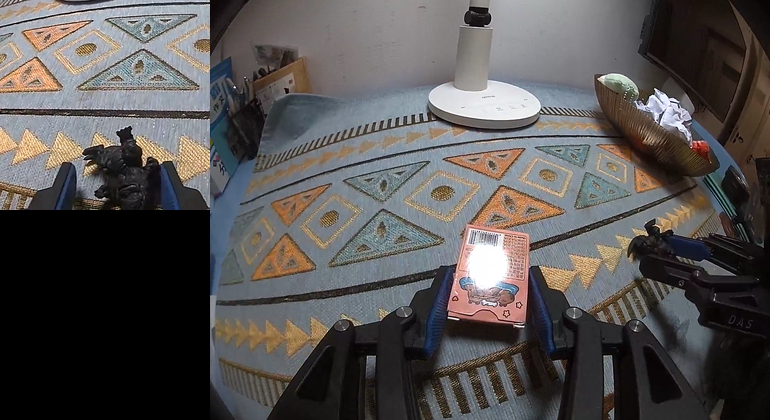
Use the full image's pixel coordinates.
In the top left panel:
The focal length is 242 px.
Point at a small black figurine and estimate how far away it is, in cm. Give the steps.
Position in the image: (126, 174)
Edges: (94, 193), (156, 159)
Span in pixels = √((156 − 94)² + (193 − 159)²) = 71 px
Actual span ≈ 3.8 cm
Depth = focal length × actual span ÷ span in pixels = 242 × 3.8 ÷ 71 = 13.0 cm
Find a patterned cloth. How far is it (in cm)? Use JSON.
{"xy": [151, 72], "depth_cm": 17.1}
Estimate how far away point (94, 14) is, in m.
0.235
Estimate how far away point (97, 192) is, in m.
0.120
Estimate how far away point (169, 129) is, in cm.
14.2
